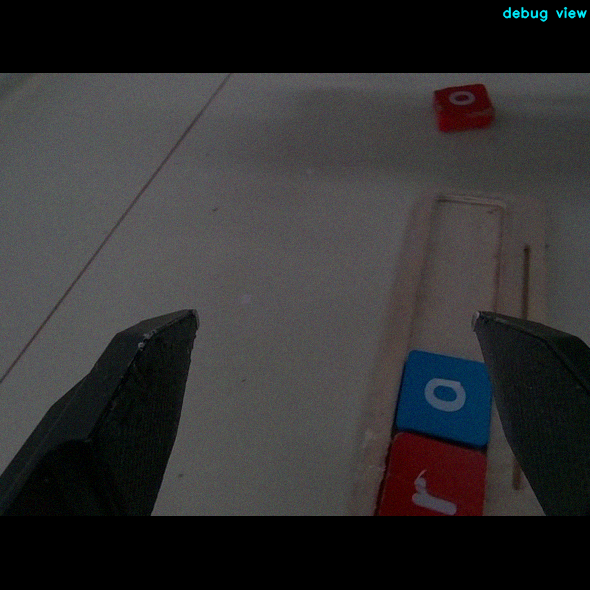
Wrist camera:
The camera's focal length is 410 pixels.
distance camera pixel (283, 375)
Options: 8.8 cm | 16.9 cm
16.9 cm
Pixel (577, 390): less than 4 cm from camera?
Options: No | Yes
No
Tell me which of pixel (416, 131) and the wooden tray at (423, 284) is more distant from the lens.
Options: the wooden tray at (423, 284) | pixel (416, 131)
pixel (416, 131)
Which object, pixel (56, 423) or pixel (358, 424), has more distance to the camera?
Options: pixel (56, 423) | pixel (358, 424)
pixel (358, 424)
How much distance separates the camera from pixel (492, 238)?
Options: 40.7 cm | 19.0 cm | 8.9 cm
19.0 cm
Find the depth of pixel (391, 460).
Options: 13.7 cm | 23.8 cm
13.7 cm
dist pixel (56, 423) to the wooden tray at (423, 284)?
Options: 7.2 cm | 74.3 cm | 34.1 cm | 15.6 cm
15.6 cm
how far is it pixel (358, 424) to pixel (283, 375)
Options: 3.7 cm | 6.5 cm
3.7 cm
